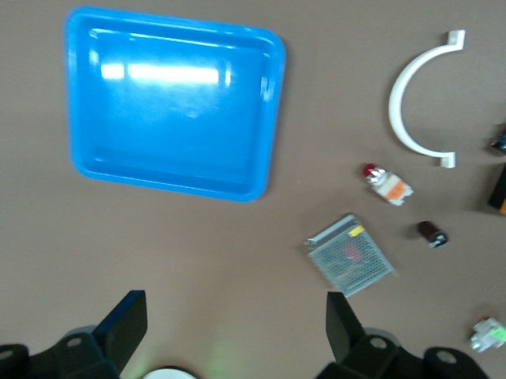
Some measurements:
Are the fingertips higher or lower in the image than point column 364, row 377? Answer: higher
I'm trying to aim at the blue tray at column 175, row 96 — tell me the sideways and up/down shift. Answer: 12.1 cm left and 18.9 cm up
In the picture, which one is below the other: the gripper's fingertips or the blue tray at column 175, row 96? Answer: the gripper's fingertips
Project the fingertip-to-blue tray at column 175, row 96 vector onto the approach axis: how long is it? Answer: approximately 35.1 cm
